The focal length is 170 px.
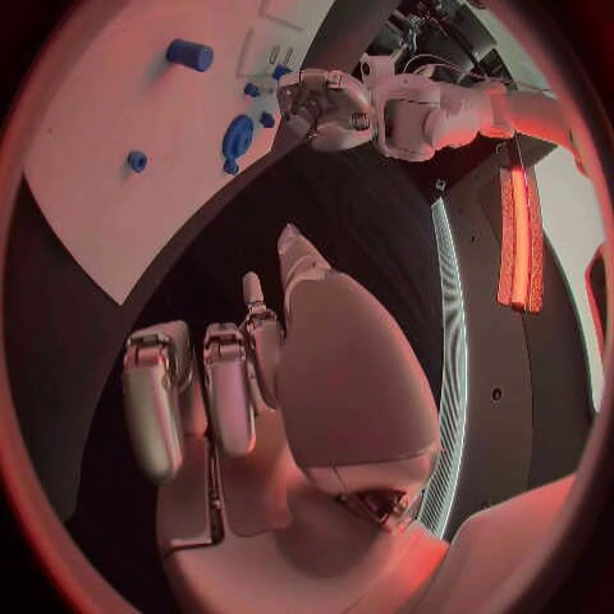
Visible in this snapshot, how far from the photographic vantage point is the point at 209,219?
0.29 meters

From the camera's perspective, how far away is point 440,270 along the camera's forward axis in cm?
147.4

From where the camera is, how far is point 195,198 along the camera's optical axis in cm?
20.8

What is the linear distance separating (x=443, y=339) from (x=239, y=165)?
5.439ft

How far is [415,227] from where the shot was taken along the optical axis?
1.47 metres

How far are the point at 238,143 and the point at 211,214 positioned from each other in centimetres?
13.5

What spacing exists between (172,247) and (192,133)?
0.513 feet

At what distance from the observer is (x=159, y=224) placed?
16.2 centimetres

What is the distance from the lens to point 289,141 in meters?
0.41

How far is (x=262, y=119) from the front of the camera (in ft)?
0.74

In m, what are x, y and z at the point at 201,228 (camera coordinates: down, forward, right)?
(-0.121, 0.286, -0.195)

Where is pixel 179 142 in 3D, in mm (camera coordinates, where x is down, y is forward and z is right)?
(-137, 120, -127)

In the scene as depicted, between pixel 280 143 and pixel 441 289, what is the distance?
1.76 metres

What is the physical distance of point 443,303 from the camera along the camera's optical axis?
4.275 ft

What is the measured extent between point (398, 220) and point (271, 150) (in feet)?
4.54

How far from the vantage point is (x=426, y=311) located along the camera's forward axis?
3.743 feet

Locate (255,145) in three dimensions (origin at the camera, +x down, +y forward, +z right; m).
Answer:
(-0.249, 0.269, -0.090)
